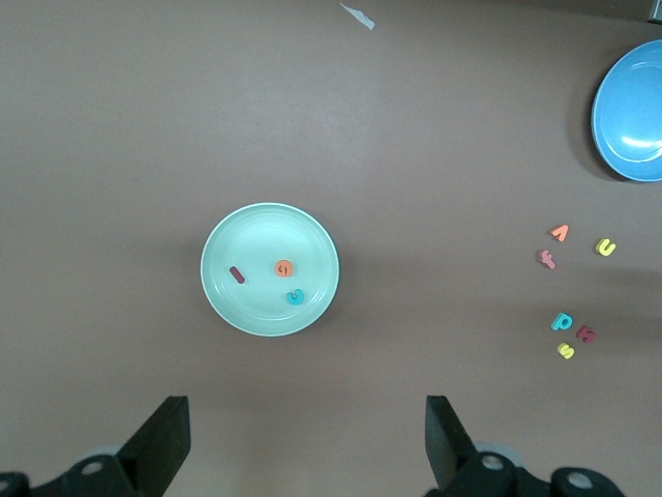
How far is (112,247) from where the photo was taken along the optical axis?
22.80 inches

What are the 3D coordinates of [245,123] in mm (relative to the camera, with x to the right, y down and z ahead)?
(-124, -181, 561)

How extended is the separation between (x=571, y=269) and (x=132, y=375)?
714mm

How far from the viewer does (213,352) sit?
24.48 inches

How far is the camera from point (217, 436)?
65.0 centimetres

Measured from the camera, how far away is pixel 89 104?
0.540 meters

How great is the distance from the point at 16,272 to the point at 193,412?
1.094 feet

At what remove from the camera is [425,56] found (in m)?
0.561

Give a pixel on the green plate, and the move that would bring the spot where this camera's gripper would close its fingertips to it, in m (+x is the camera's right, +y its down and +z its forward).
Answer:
(223, 300), offset (-0.153, 0.008, 0.428)

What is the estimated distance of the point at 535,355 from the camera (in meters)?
0.666

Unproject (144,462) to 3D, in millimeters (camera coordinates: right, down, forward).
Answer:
(-55, 61, 115)

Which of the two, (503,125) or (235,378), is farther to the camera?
(235,378)

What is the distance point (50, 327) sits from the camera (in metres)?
0.594

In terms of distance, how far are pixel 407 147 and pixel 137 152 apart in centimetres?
38.3

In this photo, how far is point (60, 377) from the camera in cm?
61.0

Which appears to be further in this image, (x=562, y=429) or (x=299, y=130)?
(x=562, y=429)

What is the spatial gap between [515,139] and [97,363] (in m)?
0.719
